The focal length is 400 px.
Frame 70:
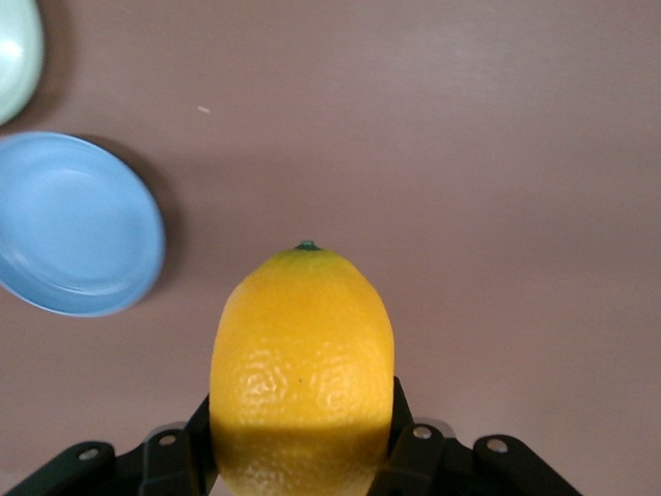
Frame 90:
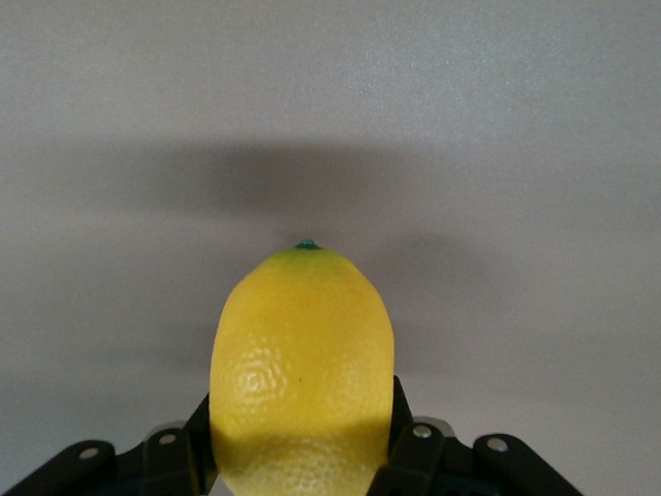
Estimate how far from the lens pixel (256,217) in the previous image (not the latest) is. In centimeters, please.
44 cm
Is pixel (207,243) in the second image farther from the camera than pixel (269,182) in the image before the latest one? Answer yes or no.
no
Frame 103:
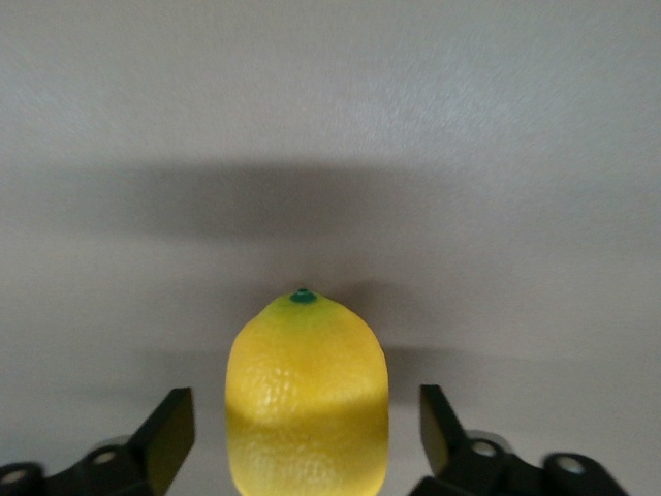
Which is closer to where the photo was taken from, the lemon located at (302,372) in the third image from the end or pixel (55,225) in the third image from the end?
the lemon located at (302,372) in the third image from the end
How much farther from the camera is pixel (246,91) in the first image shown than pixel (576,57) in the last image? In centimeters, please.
25 cm
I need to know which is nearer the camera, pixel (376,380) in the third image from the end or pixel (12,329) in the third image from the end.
pixel (376,380) in the third image from the end
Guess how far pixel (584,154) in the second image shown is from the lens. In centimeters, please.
16 cm
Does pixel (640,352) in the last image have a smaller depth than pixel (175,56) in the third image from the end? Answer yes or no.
yes
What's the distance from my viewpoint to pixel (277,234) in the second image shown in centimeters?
18 cm
